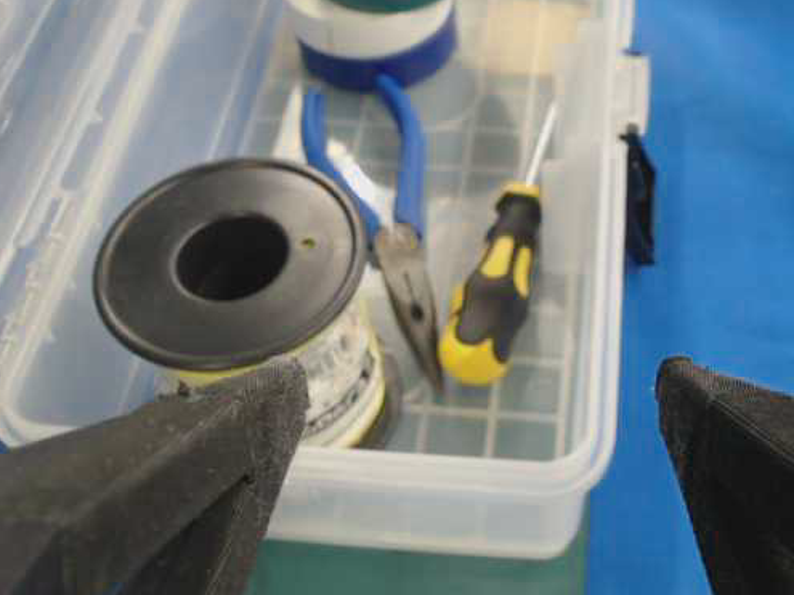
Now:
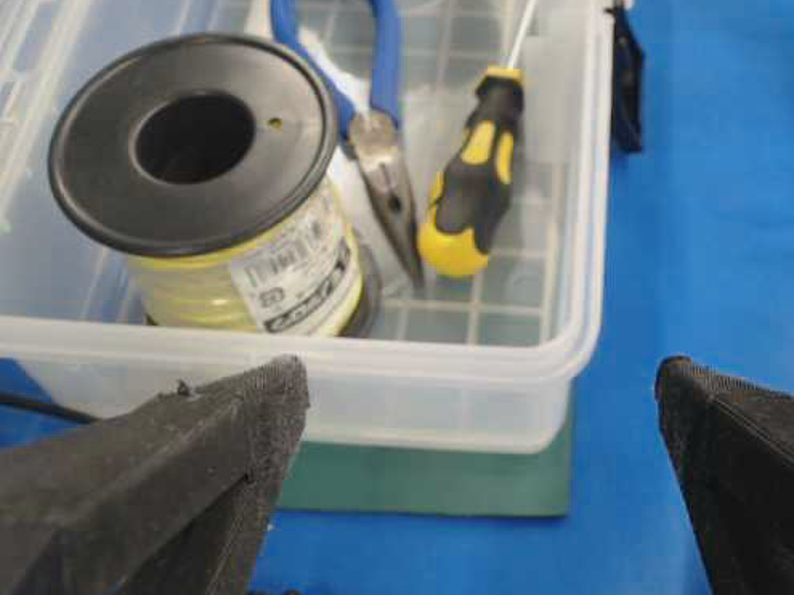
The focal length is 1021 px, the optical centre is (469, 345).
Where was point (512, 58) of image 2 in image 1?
[530, 174]
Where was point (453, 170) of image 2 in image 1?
[473, 284]
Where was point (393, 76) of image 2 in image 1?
[418, 190]
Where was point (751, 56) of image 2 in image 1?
[759, 174]
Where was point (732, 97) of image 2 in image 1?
[740, 212]
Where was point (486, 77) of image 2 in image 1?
[506, 193]
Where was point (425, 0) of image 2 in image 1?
[449, 118]
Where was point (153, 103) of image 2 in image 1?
[193, 223]
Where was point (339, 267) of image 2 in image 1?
[363, 376]
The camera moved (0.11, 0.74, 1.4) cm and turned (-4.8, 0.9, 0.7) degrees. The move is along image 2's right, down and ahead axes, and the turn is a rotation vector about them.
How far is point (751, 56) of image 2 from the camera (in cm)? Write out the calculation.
In image 1: (759, 174)
Lens distortion: small
Without the rotation = (759, 174) rotated by (4.8, -0.9, -0.7) degrees = (744, 82)
Shift in y = 82 − 56 = 26 px
Pixels from centre = 82 − 345 = -263 px
Depth = (focal length × move down − pixels from centre × move ahead) / shift = (1021 × 0.74 − (-263) × 1.4) / 26 = (755.54 − (-368.2)) / 26 = 1123.74 / 26 = 43.2 cm
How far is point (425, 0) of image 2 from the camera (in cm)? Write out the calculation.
In image 1: (449, 118)
Lens distortion: small
Without the rotation = (449, 118) rotated by (4.8, -0.9, -0.7) degrees = (429, 27)
Shift in y = 27 − 0 = 27 px
Pixels from centre = 27 − 345 = -318 px
Depth = (focal length × move down − pixels from centre × move ahead) / shift = (1021 × 0.74 − (-318) × 1.4) / 27 = (755.54 − (-445.2)) / 27 = 1200.74 / 27 = 44.5 cm
